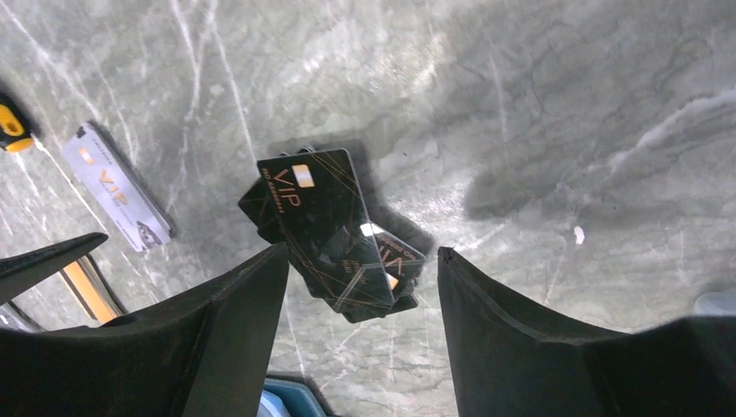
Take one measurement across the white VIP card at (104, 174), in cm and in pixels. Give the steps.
Actual size ≈ 9.0 cm
Edge pixels: (74, 136), (159, 245)
Apparent size = √((159 − 74)² + (245 − 136)²) = 138 px
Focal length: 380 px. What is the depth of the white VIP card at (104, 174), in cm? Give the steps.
Distance from the camera = focal length × actual size ÷ apparent size = 380 × 9.0 ÷ 138 = 24.8 cm
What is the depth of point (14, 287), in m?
0.21
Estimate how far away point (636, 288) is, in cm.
14.5
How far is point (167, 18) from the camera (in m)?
0.18
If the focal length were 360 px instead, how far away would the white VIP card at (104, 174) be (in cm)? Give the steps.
Distance from the camera = focal length × actual size ÷ apparent size = 360 × 9.0 ÷ 138 = 23.5 cm
